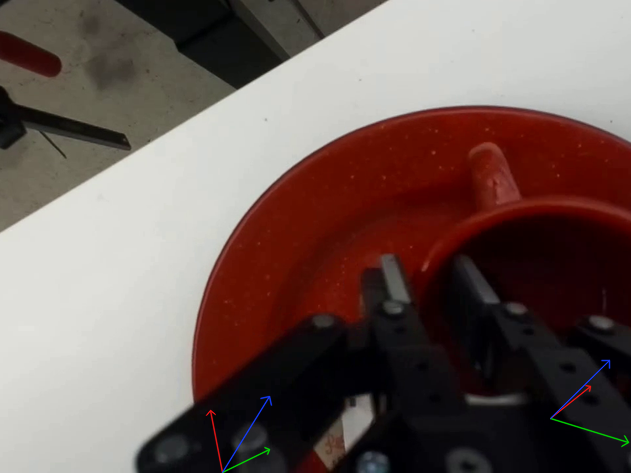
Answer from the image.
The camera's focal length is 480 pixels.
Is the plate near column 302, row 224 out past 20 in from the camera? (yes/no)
no

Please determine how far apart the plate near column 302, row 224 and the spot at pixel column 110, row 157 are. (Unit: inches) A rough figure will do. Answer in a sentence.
distance from the plate near column 302, row 224 to the spot at pixel column 110, row 157 is roughly 49 in

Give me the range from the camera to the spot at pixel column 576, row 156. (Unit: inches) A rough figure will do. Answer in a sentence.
The spot at pixel column 576, row 156 sits 8 in from the camera.

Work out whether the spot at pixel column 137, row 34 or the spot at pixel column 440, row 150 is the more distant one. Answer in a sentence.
As for the spot at pixel column 137, row 34 and the spot at pixel column 440, row 150, the farther away is the spot at pixel column 137, row 34.

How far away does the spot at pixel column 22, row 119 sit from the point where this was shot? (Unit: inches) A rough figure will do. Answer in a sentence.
The spot at pixel column 22, row 119 is at a depth of 14 in.

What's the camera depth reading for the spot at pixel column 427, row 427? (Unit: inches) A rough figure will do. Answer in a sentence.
The estimated depth of the spot at pixel column 427, row 427 from the camera is 3 in.

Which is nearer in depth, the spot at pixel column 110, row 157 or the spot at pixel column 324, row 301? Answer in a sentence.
Between the spot at pixel column 110, row 157 and the spot at pixel column 324, row 301, the one that comes first in depth is the spot at pixel column 324, row 301.

